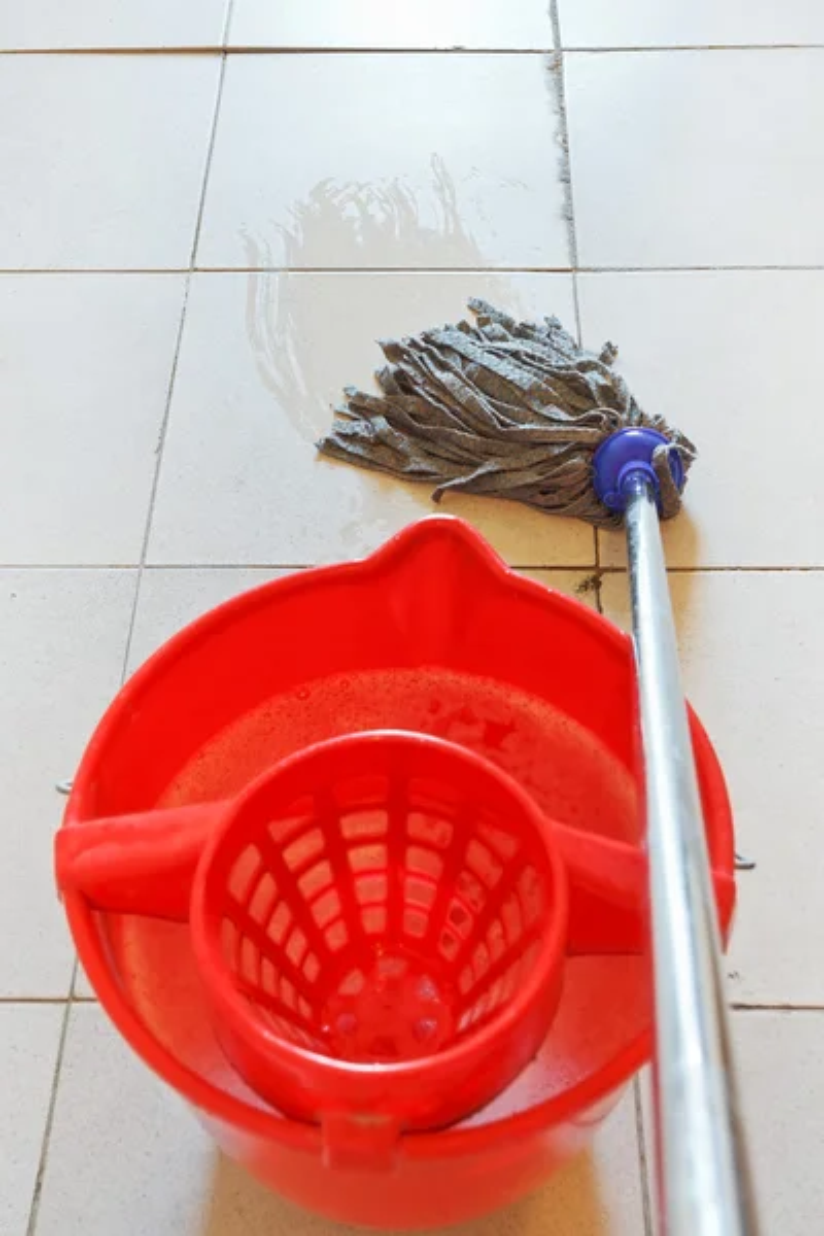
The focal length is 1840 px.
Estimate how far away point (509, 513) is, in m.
1.092
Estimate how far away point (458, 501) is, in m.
1.098
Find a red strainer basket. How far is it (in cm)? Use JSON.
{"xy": [359, 925], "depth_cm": 84.7}
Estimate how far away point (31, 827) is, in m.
0.978
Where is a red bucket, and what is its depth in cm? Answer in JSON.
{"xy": [448, 691], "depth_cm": 88.5}
